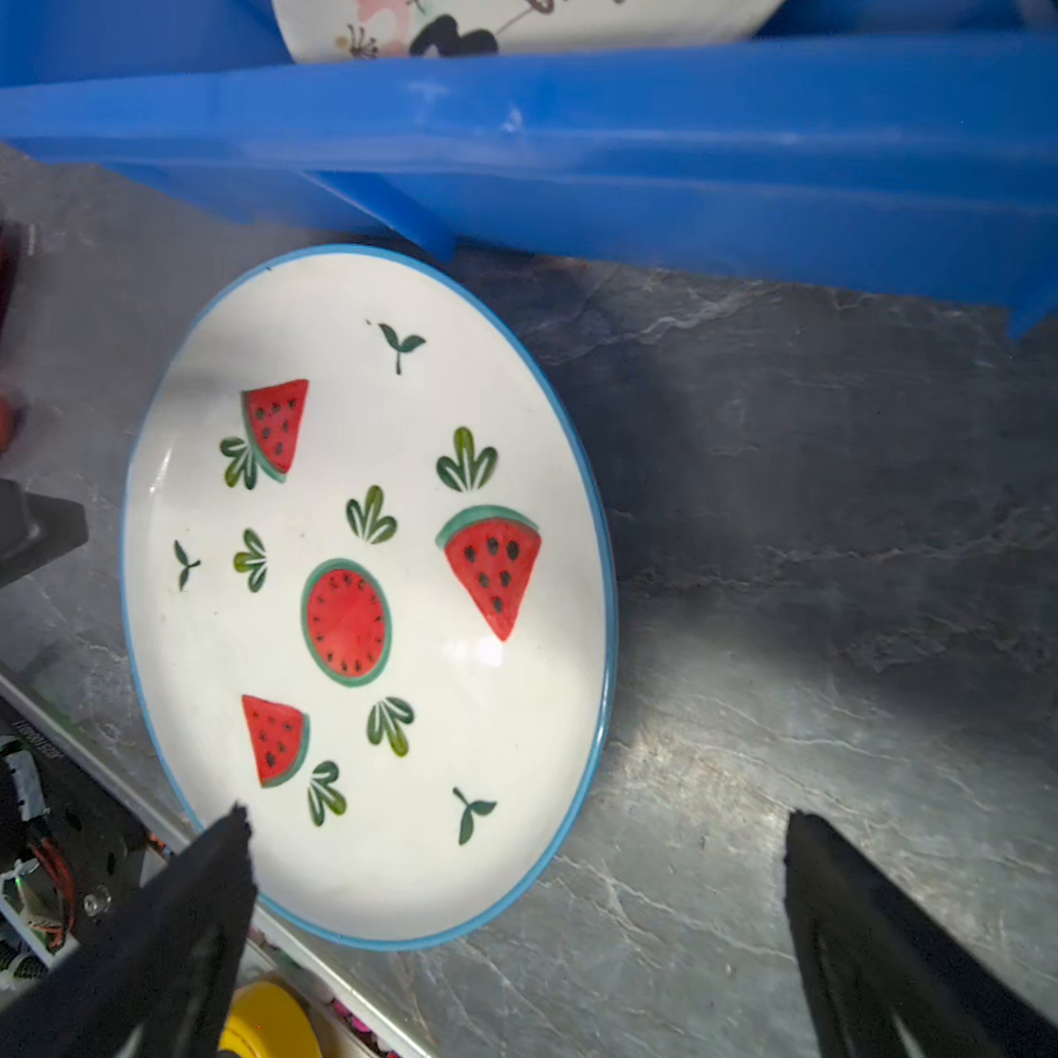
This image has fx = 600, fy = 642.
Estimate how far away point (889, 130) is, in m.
0.07
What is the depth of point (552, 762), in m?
0.16
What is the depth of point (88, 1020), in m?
0.07
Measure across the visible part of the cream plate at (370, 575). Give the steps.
Physical size ≈ 19.5 cm
Opposite edges: (368, 249), (368, 946)
Size in pixels = 946 − 249 = 697 px
